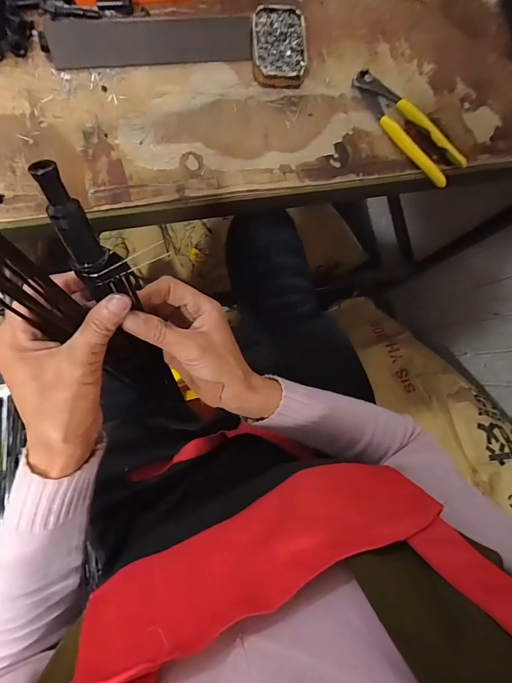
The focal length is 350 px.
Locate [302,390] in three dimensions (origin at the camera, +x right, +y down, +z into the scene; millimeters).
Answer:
(46, 49, 341)

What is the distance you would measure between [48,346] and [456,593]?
283mm

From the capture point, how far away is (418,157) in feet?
1.302

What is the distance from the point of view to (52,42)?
1.191 ft

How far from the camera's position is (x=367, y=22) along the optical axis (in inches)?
16.77

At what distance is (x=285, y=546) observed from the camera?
227 millimetres

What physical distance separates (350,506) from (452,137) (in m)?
0.436

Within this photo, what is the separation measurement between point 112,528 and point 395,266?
976mm

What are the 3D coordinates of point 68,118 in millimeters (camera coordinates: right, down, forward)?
(-202, -240, 373)

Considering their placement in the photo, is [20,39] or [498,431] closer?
[20,39]

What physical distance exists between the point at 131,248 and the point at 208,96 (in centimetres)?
74.5

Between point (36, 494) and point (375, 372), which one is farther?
point (375, 372)

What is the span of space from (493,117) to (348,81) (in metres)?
0.182

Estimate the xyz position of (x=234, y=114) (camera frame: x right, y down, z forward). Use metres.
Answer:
(-0.025, -0.261, 0.398)

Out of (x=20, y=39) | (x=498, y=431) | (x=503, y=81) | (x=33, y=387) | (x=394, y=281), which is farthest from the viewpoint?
(x=394, y=281)

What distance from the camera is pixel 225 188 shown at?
388 mm

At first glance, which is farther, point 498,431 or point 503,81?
point 498,431

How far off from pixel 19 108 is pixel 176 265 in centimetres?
70.4

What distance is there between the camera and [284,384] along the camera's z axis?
0.327 m

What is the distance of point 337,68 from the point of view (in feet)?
1.365

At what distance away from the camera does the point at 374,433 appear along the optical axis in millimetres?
370

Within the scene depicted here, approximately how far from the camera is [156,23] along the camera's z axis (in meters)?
0.368

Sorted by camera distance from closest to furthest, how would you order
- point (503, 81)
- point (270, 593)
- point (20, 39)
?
1. point (270, 593)
2. point (20, 39)
3. point (503, 81)
